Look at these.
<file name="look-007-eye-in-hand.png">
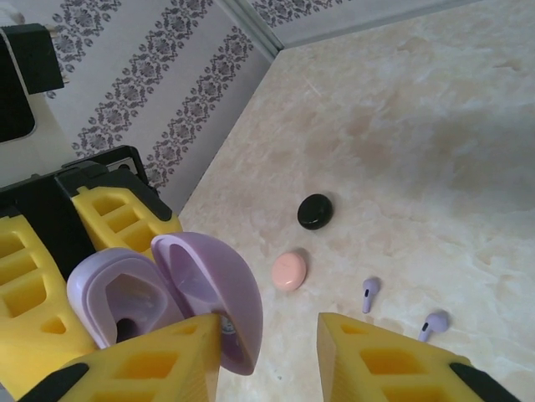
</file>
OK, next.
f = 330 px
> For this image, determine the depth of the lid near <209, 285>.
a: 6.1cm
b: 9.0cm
b
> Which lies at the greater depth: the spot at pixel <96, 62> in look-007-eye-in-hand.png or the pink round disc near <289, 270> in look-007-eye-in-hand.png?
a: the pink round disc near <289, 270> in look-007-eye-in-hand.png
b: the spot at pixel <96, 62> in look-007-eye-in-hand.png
b
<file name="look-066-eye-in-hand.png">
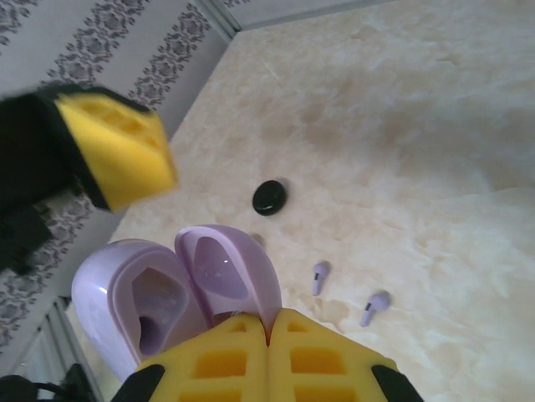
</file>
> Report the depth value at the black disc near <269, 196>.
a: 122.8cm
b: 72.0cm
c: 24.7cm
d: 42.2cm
d
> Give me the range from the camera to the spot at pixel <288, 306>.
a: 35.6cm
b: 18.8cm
a
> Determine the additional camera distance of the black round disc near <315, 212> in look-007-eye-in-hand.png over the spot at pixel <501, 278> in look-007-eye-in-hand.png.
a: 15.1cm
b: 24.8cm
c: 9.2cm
a
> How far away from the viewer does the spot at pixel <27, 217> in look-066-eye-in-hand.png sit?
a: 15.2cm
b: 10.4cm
a
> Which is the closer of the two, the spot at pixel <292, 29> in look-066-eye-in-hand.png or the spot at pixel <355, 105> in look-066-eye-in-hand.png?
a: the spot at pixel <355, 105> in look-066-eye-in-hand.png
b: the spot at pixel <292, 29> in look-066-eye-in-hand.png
a
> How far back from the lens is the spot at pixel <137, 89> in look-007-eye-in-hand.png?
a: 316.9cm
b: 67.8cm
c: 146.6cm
b
